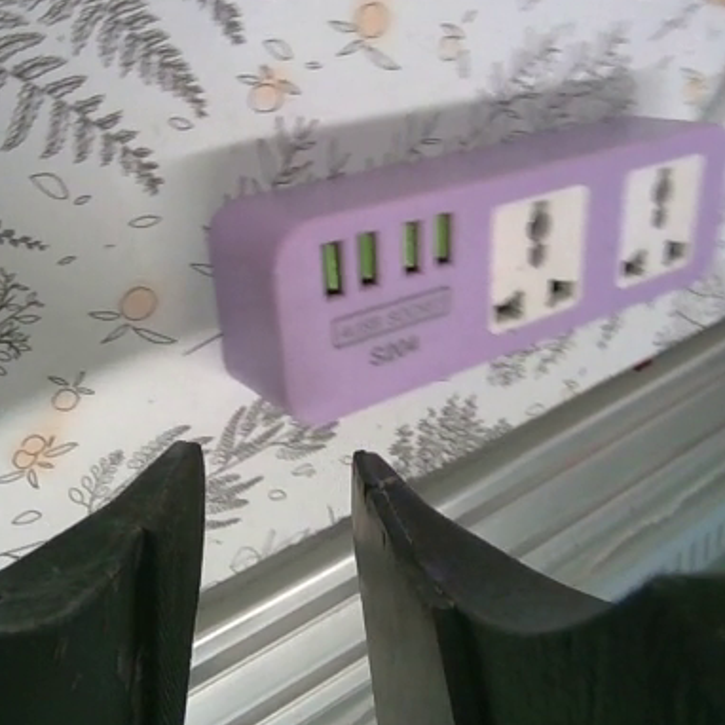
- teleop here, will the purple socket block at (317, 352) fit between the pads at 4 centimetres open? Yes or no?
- No
